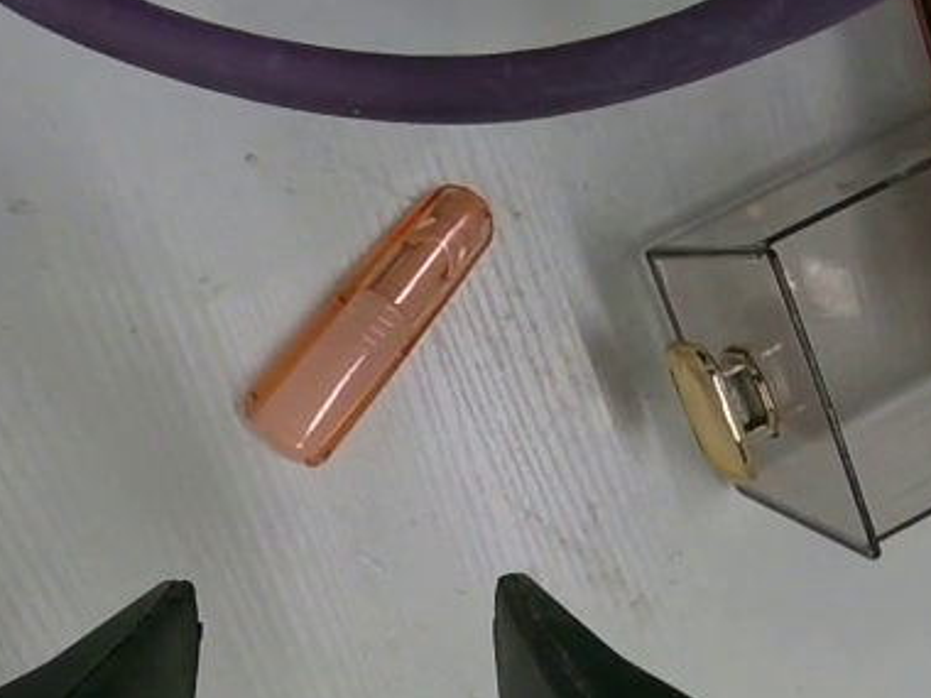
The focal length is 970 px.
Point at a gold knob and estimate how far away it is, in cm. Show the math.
Location: (726, 395)
Edges: (689, 422), (767, 387)
Apparent size = √((767 - 689)² + (422 - 387)²) = 85 px
Real size ≈ 2.1 cm
Depth = focal length × real size / apparent size = 970 × 2.1 / 85 = 24.0 cm
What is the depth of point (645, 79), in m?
0.096
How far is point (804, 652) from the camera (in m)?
0.307
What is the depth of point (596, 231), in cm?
26.9
